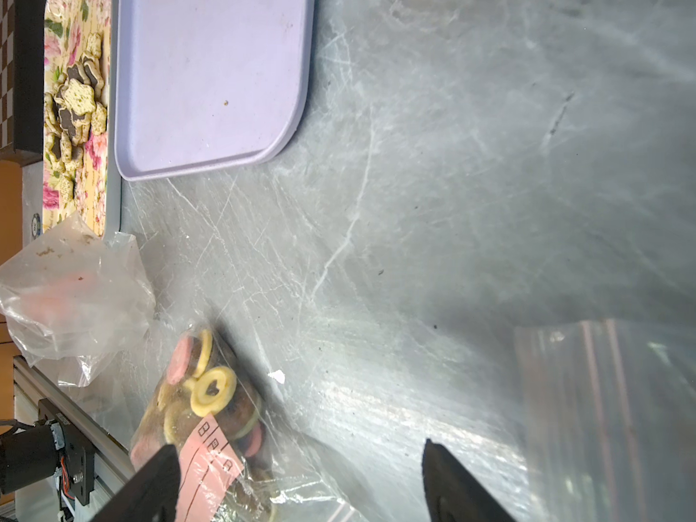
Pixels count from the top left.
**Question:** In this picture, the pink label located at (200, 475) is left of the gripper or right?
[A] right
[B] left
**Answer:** B

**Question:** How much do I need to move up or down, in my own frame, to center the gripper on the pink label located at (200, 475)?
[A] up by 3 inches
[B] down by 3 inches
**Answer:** B

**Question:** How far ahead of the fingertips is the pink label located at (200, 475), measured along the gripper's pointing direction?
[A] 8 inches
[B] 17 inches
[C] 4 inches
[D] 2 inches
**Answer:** D

